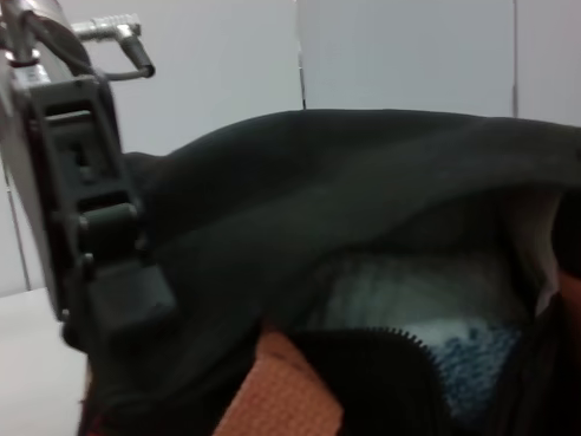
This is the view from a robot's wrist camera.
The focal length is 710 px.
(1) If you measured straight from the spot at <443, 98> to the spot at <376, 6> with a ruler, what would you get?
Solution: 0.148 meters.
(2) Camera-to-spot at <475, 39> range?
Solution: 0.701 meters.
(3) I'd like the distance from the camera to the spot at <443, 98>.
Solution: 0.759 meters.
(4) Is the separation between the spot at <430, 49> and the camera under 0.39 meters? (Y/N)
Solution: N.
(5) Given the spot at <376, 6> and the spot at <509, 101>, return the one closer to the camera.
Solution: The spot at <509, 101>.
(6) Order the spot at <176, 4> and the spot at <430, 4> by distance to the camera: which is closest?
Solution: The spot at <430, 4>.
